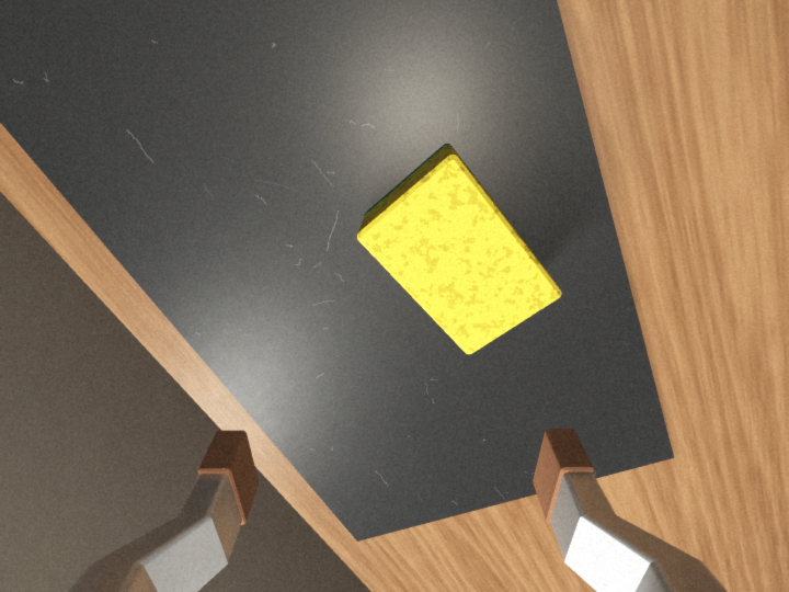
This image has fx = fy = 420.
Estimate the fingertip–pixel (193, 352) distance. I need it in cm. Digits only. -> 21.2
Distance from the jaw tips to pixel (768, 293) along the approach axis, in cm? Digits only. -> 13.0
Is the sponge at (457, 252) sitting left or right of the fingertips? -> right
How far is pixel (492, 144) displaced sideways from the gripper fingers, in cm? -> right by 5.1
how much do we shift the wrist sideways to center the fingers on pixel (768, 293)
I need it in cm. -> right by 22.8
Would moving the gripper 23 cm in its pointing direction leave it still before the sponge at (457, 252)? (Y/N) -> N
